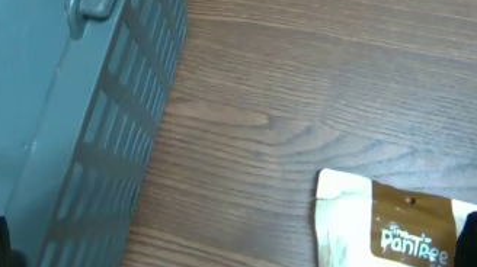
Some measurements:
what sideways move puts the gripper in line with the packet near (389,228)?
The lateral shift required before the jaws line up with the packet near (389,228) is 12.9cm to the right.
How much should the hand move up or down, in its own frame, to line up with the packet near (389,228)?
The gripper's vertical error to the packet near (389,228), expressed in its own frame, is 20.3cm down.
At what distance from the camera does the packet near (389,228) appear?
In this image, the depth of the packet near (389,228) is roughly 36.8cm.
